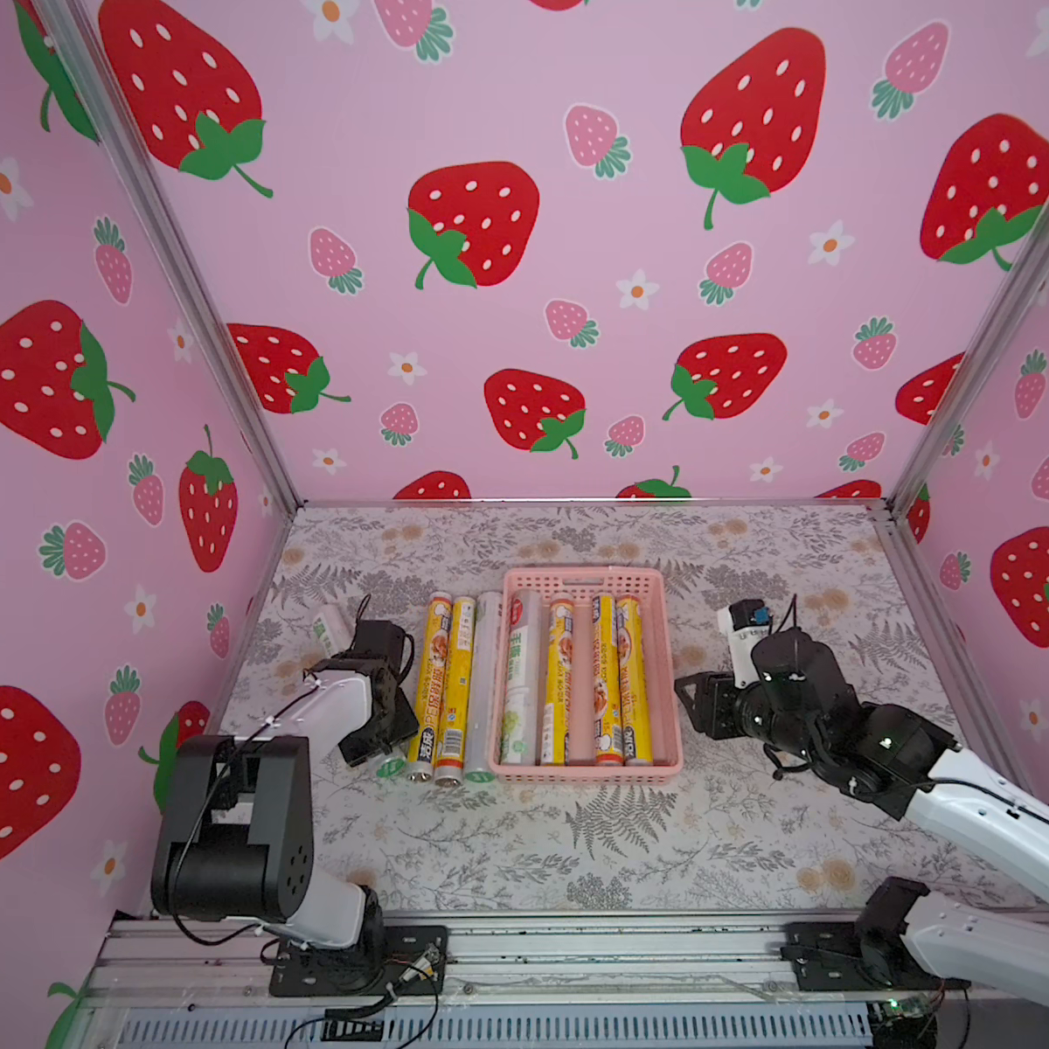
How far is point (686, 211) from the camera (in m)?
0.874
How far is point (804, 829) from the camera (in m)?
0.854
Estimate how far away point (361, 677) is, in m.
0.659
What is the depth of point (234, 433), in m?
1.090
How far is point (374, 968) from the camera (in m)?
0.677
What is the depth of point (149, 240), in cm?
85.1
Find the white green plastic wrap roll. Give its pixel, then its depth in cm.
(525, 649), 98.1 cm
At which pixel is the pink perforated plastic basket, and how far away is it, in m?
(652, 583), 1.031 m
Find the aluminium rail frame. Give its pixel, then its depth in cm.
(152, 983), 74.0 cm
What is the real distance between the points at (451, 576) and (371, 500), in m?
0.272
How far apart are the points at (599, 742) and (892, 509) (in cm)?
79.3
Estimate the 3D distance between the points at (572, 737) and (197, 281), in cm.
84.4
